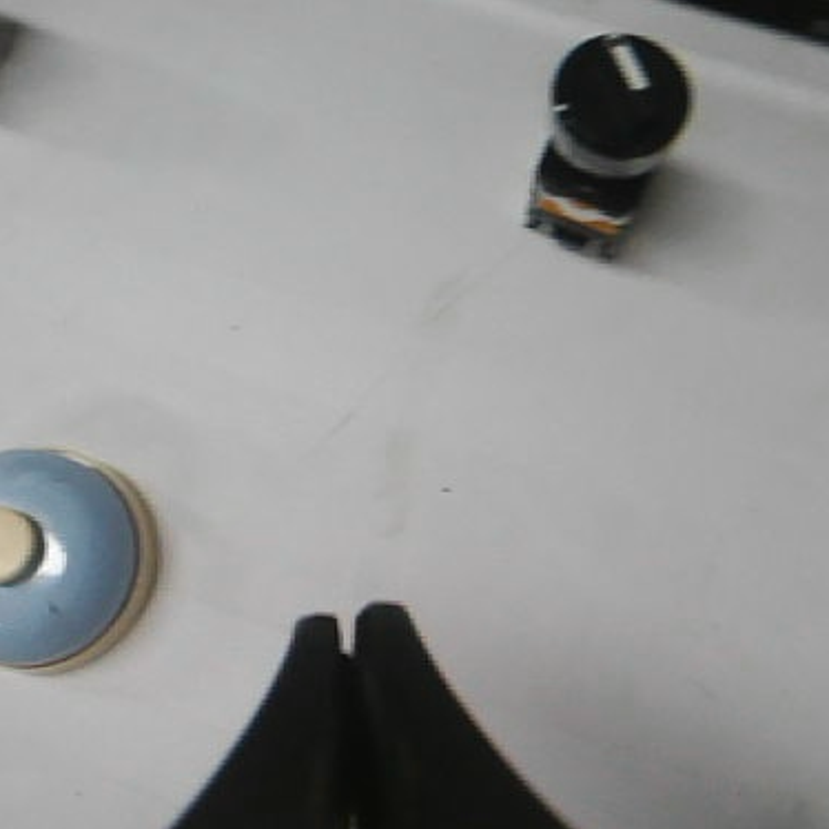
> What width must the gripper clear to close on the black-knobbed selector switch?
(A) 1.2 in
(B) 0.7 in
(C) 0.4 in
(A)
